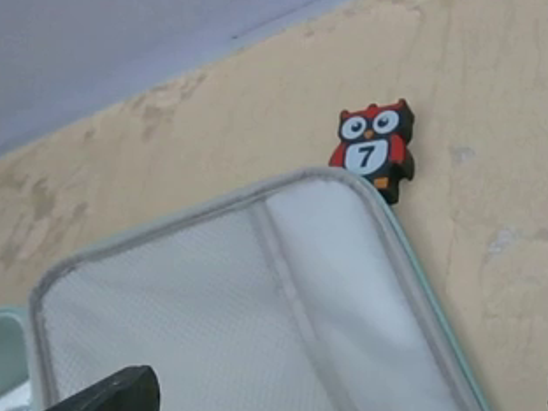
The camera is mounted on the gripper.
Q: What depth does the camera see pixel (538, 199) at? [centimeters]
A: about 39.0 cm
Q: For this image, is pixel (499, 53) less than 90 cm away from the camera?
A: yes
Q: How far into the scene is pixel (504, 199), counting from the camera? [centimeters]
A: about 40.1 cm
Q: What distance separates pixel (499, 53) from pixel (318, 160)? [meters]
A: about 0.141 m
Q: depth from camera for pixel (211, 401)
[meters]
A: about 0.360 m
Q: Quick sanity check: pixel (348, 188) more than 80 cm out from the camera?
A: no
